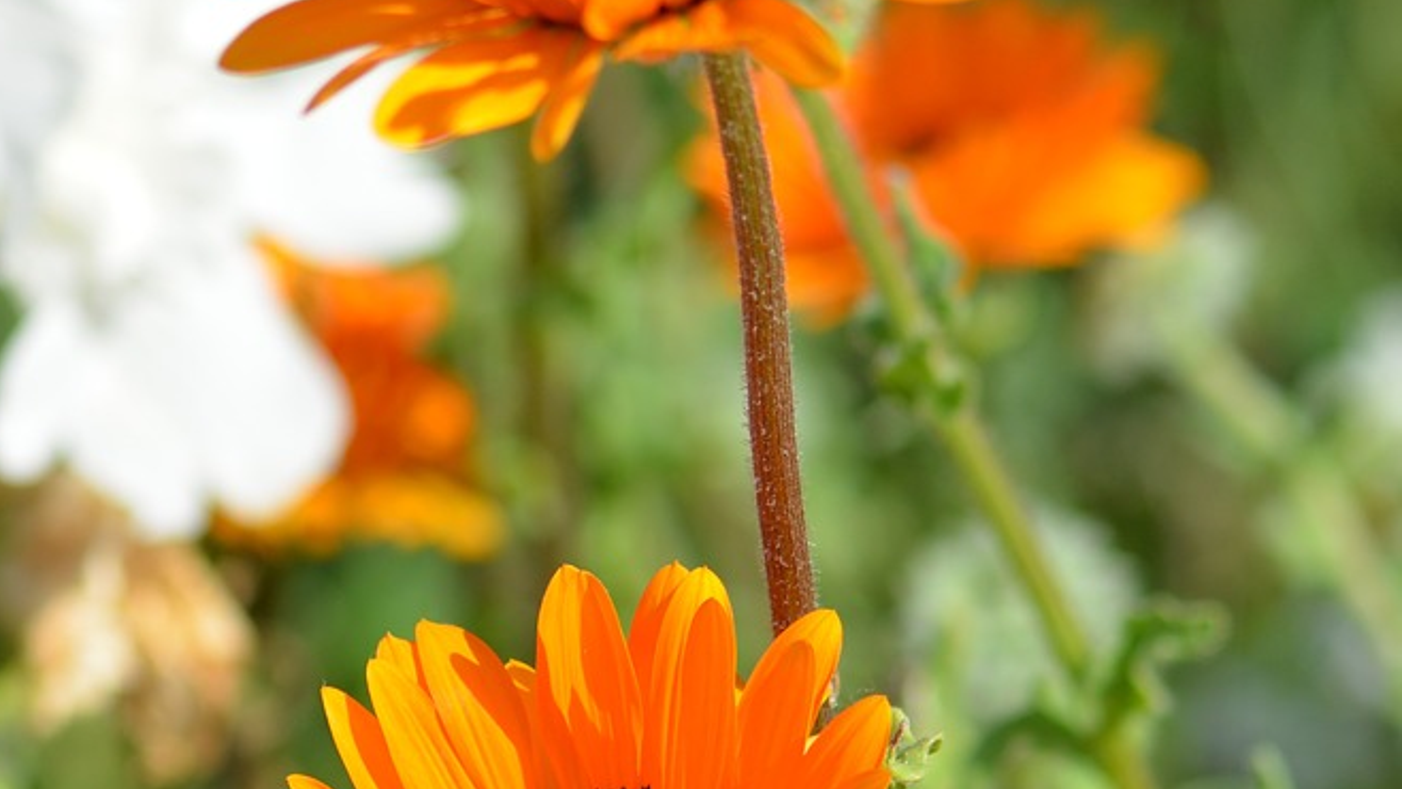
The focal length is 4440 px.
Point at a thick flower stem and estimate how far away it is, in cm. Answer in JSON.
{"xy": [768, 340], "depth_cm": 32.7}
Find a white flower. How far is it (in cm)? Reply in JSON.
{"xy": [186, 246], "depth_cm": 48.9}
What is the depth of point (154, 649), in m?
0.519
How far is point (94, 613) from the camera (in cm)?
51.5
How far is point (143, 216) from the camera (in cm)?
48.3
